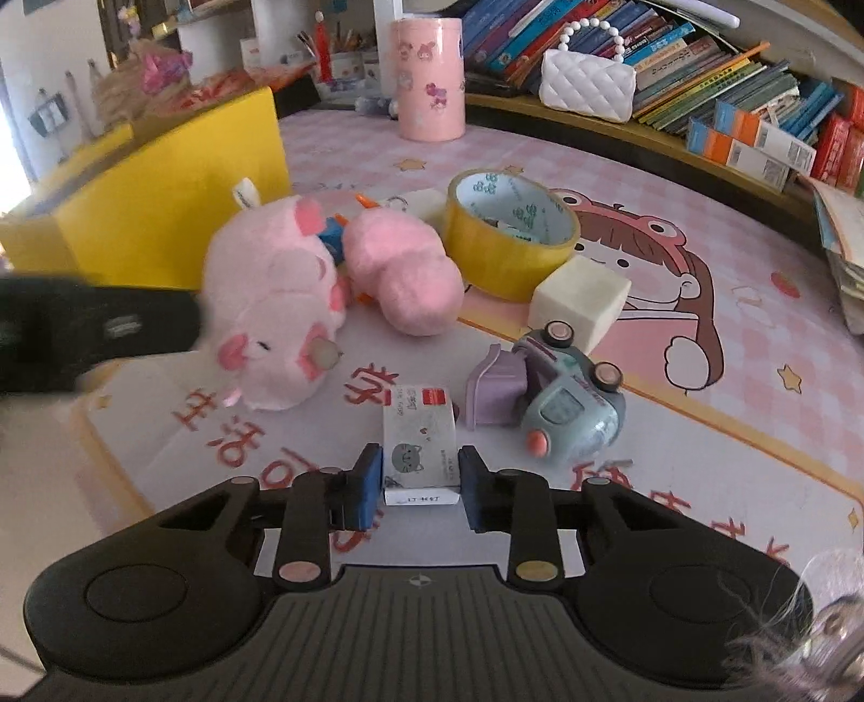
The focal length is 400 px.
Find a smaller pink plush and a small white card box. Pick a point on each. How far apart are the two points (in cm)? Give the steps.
Smaller pink plush: at (405, 270), depth ≈ 19.8 cm
Small white card box: at (419, 438), depth ≈ 14.5 cm
Difference in the image plane ≈ 7.3 cm
Depth difference = 19.8 - 14.5 = 5.3 cm
Straight-line distance = √(difference in the image plane² + depth difference²) = √(7.3² + 5.3²) = 9.0 cm
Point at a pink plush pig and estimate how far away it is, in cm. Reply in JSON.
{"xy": [276, 324], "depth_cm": 17.0}
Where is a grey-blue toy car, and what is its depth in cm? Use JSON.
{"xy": [551, 403], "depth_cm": 15.3}
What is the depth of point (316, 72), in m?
0.635
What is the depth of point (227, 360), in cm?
16.4
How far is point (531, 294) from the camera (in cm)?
23.7
